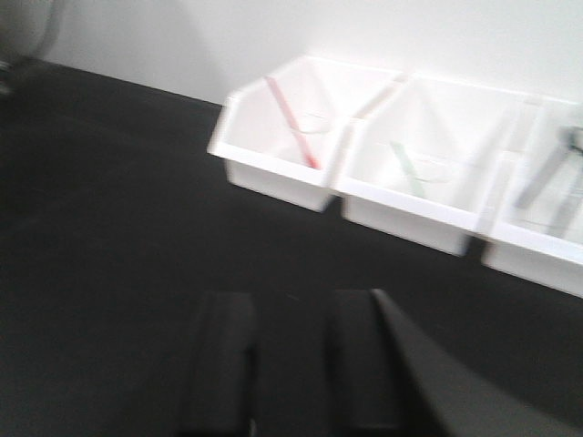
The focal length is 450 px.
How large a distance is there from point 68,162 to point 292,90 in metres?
0.33

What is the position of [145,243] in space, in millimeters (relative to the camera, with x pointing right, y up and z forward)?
(-157, -43, 487)

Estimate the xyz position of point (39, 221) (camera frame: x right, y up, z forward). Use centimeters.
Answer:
(-28.5, -2.0, 51.6)

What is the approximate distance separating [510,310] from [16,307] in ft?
1.49

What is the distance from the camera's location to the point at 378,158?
0.54 m

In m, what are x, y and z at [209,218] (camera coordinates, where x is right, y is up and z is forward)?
(-0.095, -0.018, 0.525)

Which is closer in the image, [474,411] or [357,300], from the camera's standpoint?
[474,411]

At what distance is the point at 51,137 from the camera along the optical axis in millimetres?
690

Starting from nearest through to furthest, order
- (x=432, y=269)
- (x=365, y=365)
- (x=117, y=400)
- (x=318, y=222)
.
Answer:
(x=365, y=365) < (x=117, y=400) < (x=432, y=269) < (x=318, y=222)

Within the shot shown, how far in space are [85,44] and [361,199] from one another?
71.3 centimetres

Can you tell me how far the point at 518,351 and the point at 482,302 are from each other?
56mm

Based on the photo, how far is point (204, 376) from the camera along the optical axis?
0.08 metres

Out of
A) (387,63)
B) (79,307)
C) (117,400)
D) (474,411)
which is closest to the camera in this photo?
(474,411)

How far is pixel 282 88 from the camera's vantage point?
60.5cm

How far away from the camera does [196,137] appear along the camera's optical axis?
697 mm

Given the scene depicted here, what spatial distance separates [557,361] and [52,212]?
538mm

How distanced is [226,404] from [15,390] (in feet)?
1.16

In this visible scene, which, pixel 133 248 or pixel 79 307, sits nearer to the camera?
pixel 79 307

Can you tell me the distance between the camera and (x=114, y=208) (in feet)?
1.77

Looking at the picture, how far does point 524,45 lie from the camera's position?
0.53 meters

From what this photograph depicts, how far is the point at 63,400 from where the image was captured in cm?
33.8

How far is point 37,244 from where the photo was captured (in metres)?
0.48

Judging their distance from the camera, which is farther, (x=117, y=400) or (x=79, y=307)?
(x=79, y=307)
